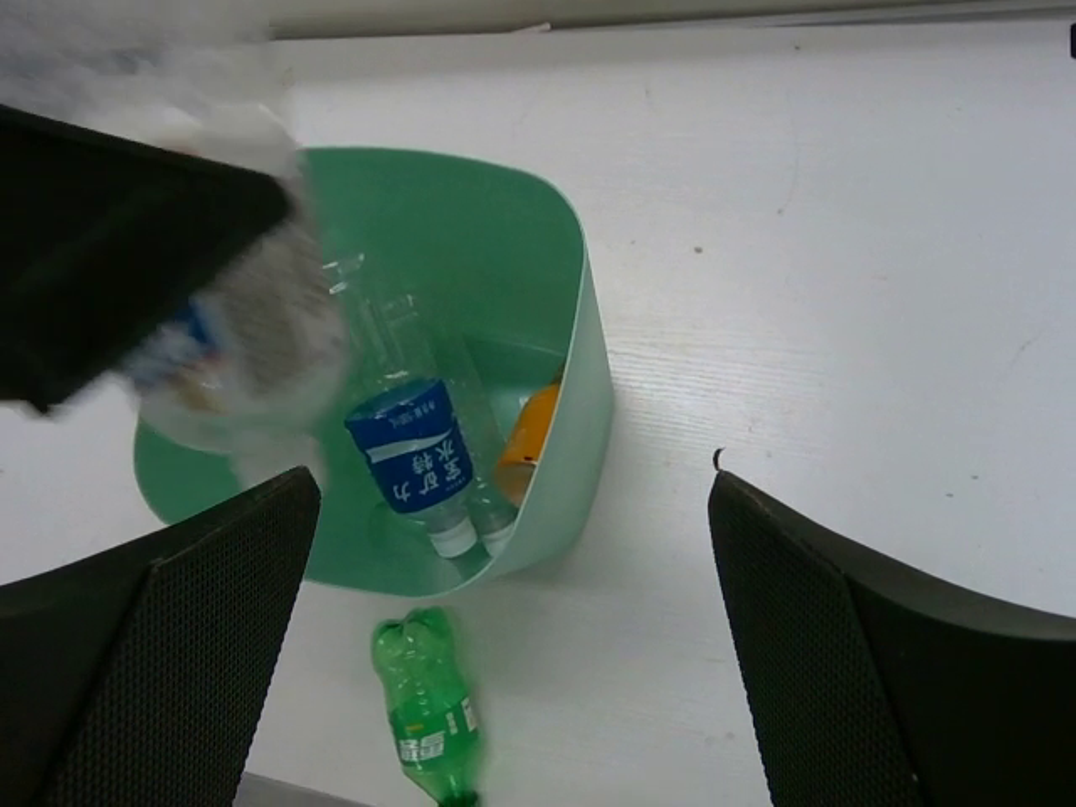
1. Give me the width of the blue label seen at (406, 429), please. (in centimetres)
Approximately 6.1 centimetres.
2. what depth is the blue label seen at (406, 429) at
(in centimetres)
Estimated at 40.5 centimetres.
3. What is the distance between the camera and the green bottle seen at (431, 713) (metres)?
Estimated at 0.463 metres.
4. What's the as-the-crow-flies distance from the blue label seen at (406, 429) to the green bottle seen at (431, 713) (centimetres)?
The distance is about 21.0 centimetres.
